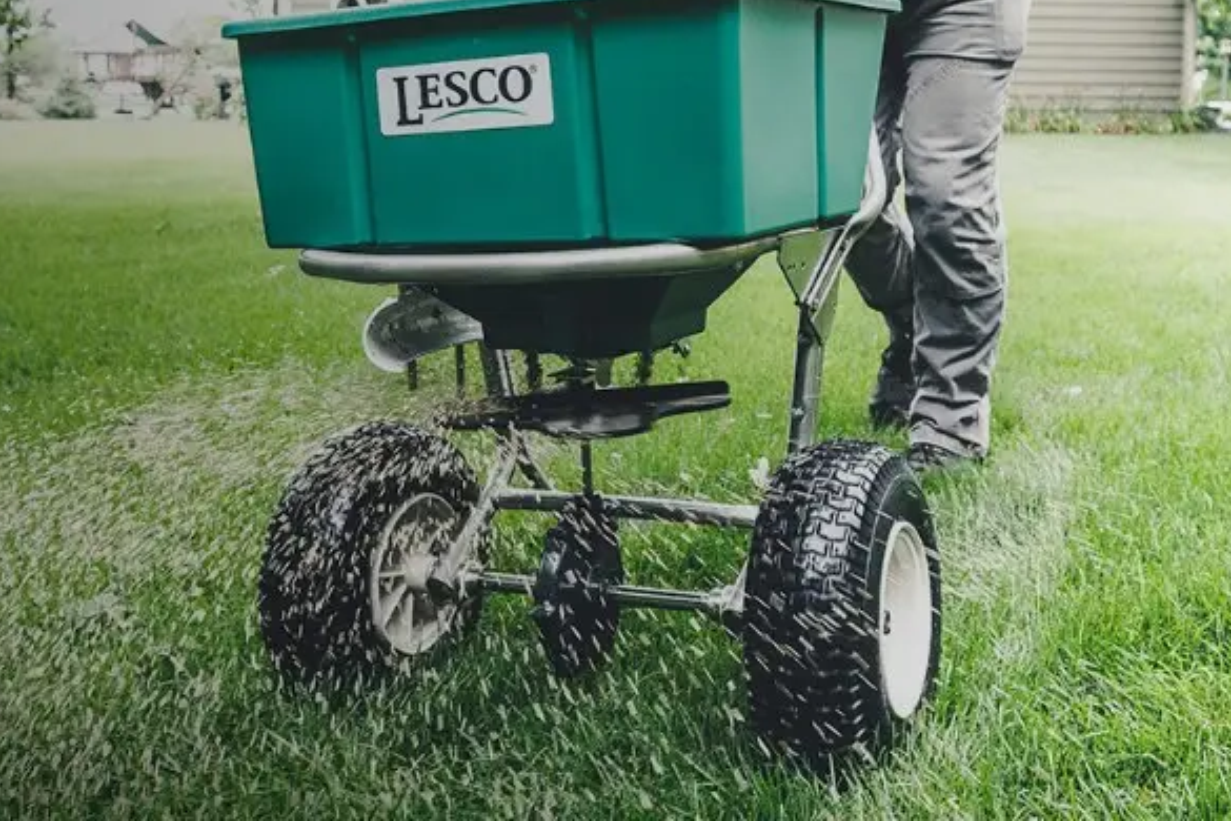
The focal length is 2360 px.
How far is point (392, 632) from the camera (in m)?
2.74
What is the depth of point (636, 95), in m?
2.25
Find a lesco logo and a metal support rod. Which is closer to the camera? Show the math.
Lesco logo: at (466, 95), depth ≈ 230.4 cm
Metal support rod: at (636, 508), depth ≈ 264.2 cm
Compare the depths: 230.4 < 264.2
Closer to the camera: lesco logo
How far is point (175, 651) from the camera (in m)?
2.88
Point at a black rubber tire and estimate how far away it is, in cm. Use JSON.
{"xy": [828, 601], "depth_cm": 235.9}
